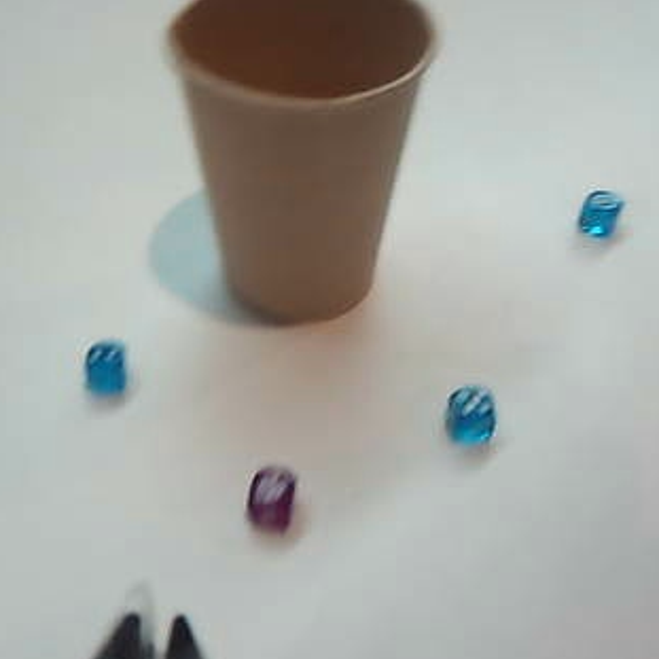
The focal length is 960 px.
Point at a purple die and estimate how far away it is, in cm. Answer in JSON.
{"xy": [276, 484], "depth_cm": 26.1}
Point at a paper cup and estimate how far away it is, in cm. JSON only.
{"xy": [299, 60], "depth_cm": 31.3}
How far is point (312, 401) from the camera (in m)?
0.295
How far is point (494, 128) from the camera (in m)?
0.391
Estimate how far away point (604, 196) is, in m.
0.339
